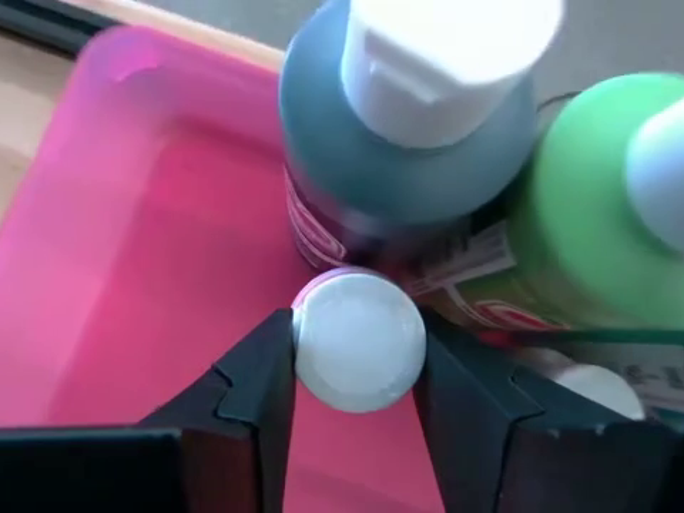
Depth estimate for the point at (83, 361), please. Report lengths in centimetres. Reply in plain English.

The camera sees the point at (83, 361) at a depth of 20.1 centimetres.

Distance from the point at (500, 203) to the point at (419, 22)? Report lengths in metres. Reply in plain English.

The segment joining the point at (419, 22) and the point at (500, 203) has a length of 0.053 metres.

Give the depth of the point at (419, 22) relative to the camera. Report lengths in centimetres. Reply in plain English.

The point at (419, 22) sits 5.7 centimetres from the camera.

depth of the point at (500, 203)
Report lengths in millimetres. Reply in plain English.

From the lens, the point at (500, 203) is about 101 millimetres away.

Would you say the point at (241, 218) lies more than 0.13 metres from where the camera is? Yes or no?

Yes.

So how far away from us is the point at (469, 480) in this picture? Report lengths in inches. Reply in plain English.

In camera coordinates, the point at (469, 480) has a depth of 2.9 inches.

